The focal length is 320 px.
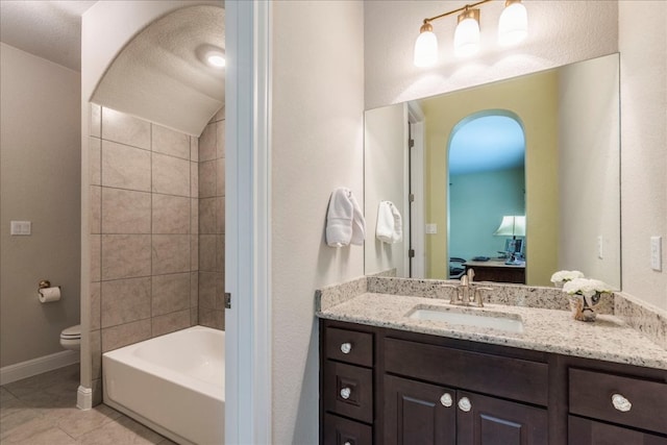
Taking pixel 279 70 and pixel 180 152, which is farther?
pixel 180 152

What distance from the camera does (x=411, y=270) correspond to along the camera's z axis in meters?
1.73

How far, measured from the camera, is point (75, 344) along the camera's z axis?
235cm

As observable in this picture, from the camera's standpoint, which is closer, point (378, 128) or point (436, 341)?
point (436, 341)

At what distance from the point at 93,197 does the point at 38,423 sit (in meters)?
1.42

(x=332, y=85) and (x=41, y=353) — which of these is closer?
(x=332, y=85)

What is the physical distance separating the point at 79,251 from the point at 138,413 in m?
1.79

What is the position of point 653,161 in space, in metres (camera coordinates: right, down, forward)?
(1.03, -0.20, 1.02)

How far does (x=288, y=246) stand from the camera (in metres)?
1.22

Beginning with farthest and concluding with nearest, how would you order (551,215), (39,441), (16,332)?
(16,332), (39,441), (551,215)

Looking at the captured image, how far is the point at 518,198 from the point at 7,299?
11.9 ft

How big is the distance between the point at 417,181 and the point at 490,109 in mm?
496

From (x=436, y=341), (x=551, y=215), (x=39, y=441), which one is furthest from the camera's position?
(x=39, y=441)

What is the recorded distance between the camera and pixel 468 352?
109cm

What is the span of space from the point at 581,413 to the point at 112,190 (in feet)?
9.13

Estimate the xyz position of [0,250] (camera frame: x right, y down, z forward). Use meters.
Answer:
(-2.58, 0.22, 2.45)

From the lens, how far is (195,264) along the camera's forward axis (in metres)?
2.88

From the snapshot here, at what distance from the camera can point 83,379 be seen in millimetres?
2135

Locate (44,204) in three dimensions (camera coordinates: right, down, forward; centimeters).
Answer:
(-247, -15, 270)

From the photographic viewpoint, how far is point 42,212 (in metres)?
2.69

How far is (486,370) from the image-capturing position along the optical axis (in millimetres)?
1060

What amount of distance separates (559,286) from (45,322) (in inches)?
147

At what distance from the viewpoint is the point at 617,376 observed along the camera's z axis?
899 millimetres
